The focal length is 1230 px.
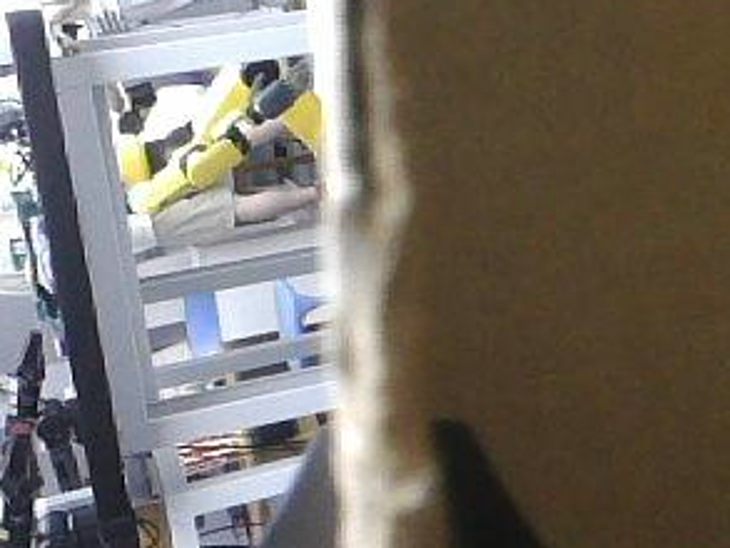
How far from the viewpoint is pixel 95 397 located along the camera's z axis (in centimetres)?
188.0

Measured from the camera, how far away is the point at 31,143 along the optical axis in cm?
175.3

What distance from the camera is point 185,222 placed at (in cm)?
347.9

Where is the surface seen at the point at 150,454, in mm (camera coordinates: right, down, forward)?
(-336, 282, 1969)

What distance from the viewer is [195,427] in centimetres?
196.7

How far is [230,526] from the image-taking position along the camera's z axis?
2143 mm

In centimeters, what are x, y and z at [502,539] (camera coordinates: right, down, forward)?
(1.0, 2.0, 9.4)

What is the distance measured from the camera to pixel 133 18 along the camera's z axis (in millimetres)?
3320

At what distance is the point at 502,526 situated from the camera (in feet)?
0.314

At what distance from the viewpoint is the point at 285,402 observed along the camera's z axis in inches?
78.17

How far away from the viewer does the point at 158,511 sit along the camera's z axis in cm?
200.1

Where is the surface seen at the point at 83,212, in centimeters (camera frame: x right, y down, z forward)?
(-41.6, -9.1, 183.0)
